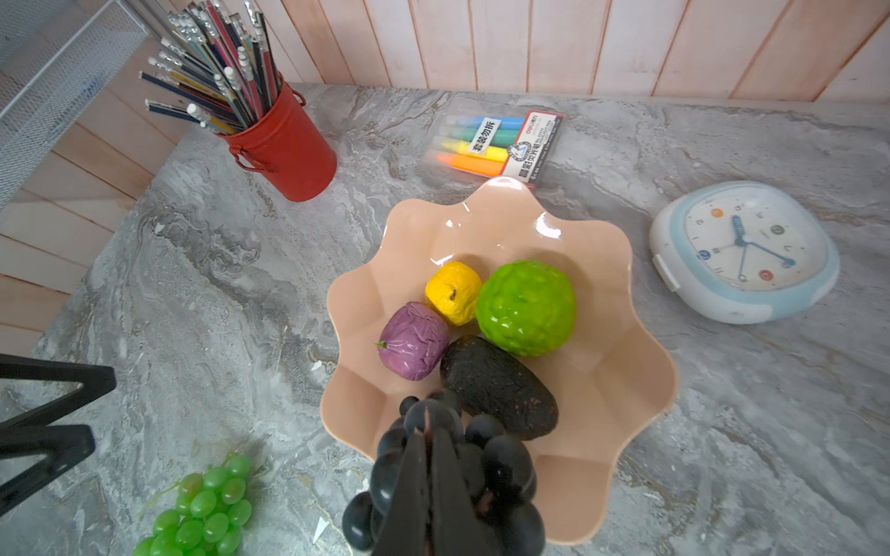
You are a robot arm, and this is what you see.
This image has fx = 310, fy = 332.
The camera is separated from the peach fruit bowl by 21.8 centimeters.
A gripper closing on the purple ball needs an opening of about 4.8 centimeters.
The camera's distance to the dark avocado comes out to 21.9 centimeters.
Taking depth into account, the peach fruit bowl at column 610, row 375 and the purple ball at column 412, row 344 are 14.1 centimeters apart.
